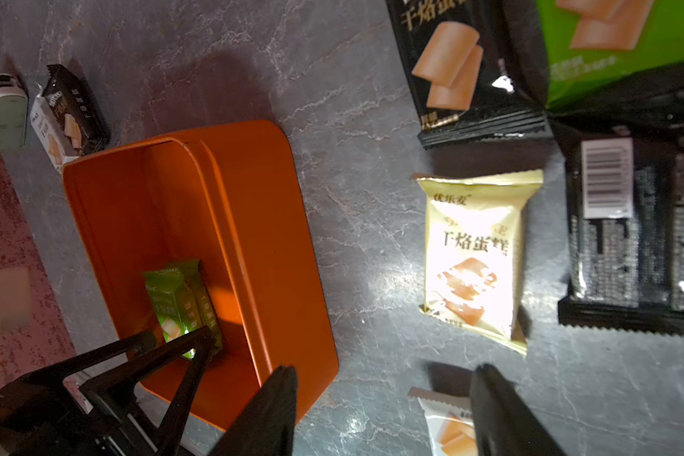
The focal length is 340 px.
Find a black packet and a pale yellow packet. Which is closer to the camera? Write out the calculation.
Black packet: pixel (642, 147), depth ≈ 11.4 cm
Pale yellow packet: pixel (474, 208), depth ≈ 14.8 cm
Depths: 11.4 < 14.8
Answer: black packet
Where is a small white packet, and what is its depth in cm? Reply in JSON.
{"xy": [447, 411], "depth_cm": 18.6}
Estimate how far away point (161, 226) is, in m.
0.314
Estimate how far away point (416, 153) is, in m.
0.171
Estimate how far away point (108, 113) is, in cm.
31.7
